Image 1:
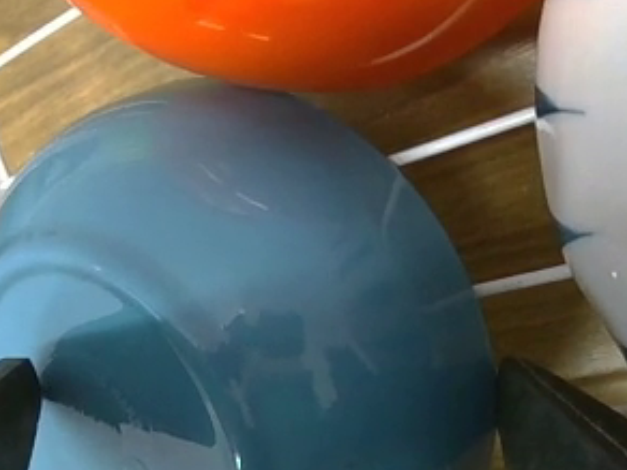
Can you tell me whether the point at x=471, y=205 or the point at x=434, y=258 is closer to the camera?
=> the point at x=434, y=258
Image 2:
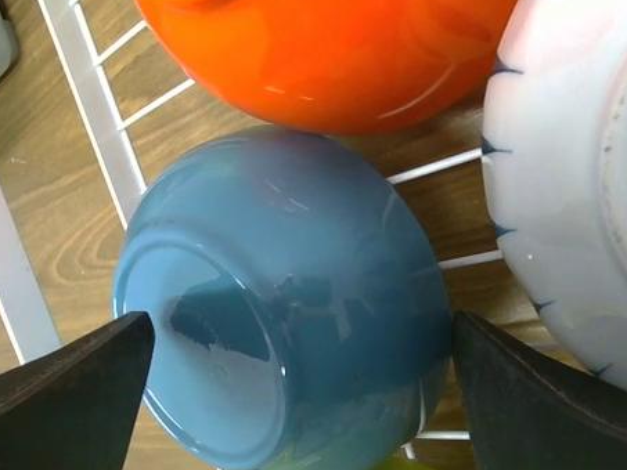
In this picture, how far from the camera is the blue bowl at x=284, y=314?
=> 12.5 cm
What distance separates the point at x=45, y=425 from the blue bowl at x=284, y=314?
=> 5.3 cm
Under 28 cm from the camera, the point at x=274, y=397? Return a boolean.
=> true
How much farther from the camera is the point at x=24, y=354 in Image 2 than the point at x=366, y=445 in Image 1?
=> 4.4 cm
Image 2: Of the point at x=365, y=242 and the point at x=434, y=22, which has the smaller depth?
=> the point at x=434, y=22
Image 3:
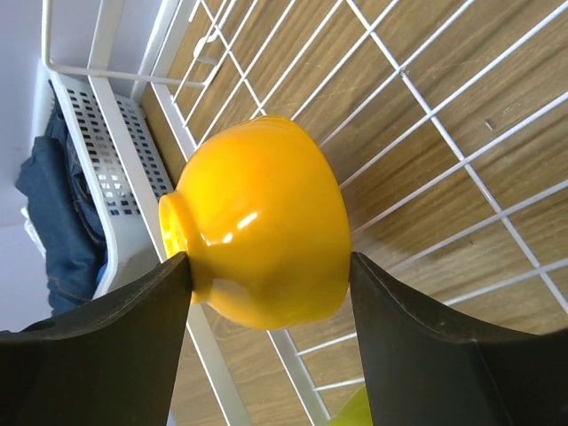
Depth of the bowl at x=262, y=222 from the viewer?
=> 13.3 cm
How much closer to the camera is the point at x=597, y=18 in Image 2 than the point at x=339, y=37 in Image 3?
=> 15.8 cm
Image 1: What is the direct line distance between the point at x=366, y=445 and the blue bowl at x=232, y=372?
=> 2.5 cm
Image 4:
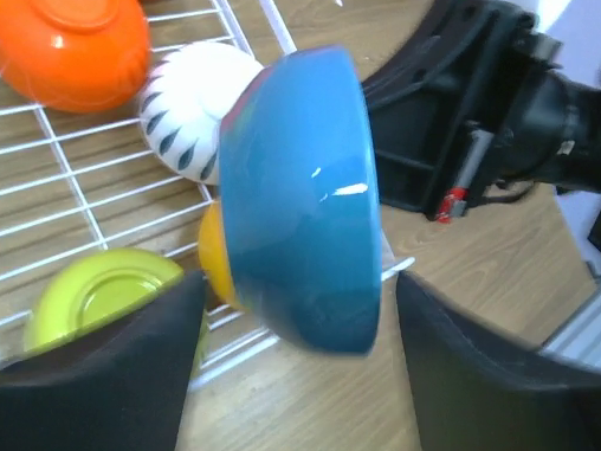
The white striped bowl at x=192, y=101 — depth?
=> 32.2 cm
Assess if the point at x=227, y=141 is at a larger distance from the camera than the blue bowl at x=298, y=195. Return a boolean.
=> true
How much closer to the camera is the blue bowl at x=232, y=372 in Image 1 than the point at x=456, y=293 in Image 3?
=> 8.3 cm
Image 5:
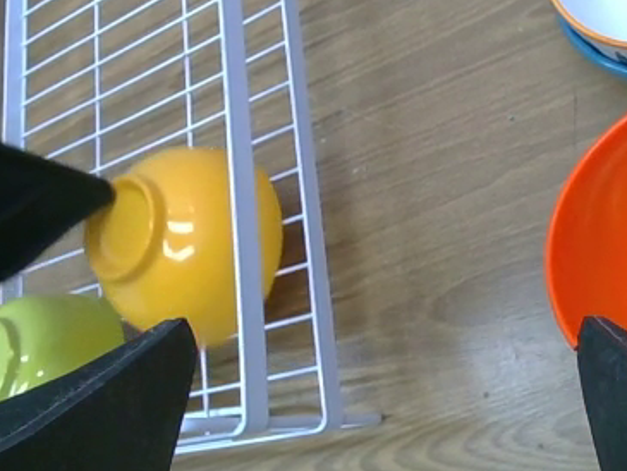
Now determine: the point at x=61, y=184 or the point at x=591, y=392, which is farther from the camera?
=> the point at x=61, y=184
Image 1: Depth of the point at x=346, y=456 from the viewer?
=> 12.9 cm
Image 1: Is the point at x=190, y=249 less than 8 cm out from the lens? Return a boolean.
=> false
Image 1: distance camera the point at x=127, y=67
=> 24.2 cm
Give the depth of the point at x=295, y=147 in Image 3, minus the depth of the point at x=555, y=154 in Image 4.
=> -8.0 cm
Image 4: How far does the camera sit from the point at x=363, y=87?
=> 22.6 cm
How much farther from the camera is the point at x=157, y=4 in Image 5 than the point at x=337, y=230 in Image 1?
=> 41.1 cm
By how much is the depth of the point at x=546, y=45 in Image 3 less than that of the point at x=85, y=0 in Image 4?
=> 13.9 cm
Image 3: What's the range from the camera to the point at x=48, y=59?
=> 24.0 cm
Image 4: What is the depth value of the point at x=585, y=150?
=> 22.8 cm
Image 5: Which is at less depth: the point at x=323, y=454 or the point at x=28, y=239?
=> the point at x=28, y=239
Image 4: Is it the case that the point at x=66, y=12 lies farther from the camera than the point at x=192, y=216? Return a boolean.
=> false
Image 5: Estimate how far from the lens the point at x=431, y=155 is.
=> 36.7 cm
